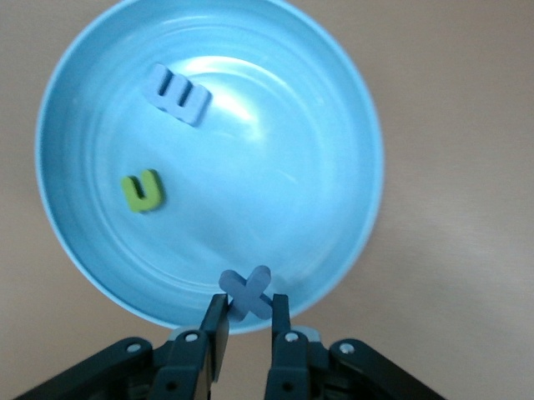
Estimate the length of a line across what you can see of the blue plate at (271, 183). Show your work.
True span ≈ 19.8 cm
Opposite edges: (37, 163), (382, 163)
Span in the image = 382 - 37 = 345 px
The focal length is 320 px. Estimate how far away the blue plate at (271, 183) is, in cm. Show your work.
Depth = focal length · true span / span in the image = 320 · 19.8 / 345 = 18.4 cm
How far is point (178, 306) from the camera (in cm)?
20.9
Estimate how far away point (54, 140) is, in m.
0.19
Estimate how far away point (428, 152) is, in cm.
20.1
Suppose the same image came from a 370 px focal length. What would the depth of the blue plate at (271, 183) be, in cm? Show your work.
Depth = focal length · true span / span in the image = 370 · 19.8 / 345 = 21.2 cm
